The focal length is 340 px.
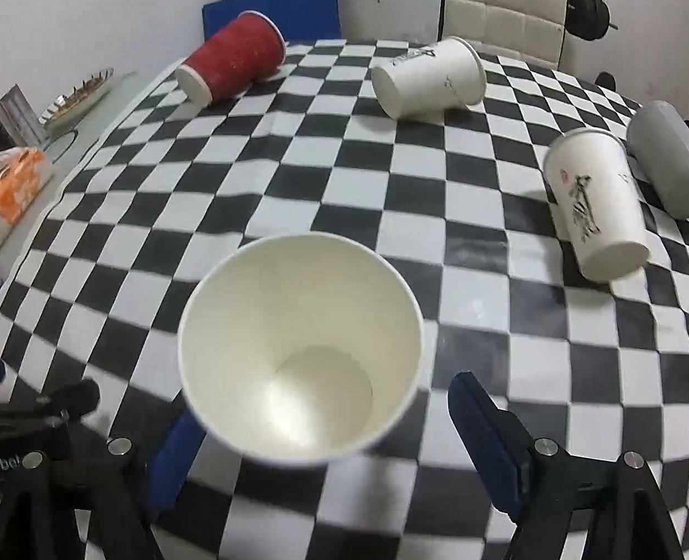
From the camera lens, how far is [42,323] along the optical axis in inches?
7.30

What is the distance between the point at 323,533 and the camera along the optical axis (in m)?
0.125

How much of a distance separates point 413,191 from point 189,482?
0.729 ft

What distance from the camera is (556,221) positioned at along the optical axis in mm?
209

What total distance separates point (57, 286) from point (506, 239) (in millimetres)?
336

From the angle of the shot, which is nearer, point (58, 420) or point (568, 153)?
point (58, 420)

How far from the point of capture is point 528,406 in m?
0.149

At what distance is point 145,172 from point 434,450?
307 millimetres

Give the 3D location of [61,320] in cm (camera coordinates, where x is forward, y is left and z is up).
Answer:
(18.7, 20.9, -2.9)

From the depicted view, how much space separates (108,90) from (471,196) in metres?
0.595

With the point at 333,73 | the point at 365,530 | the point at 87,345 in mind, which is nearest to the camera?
the point at 365,530

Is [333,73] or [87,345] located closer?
[87,345]

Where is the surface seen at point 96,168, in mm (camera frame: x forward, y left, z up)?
(278, 262, 120)

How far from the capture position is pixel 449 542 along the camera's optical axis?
118 millimetres

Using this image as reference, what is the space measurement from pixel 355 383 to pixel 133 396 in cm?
12.6

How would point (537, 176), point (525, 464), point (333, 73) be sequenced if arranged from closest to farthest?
point (525, 464) → point (537, 176) → point (333, 73)

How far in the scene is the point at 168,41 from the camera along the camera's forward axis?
0.699 meters

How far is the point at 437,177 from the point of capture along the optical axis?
0.232m

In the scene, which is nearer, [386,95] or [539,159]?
[539,159]

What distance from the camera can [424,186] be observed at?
0.228 metres

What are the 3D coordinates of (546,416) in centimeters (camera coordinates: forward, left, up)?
(14.5, -10.6, -7.0)

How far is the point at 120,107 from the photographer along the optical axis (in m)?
0.364

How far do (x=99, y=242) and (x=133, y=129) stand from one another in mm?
173
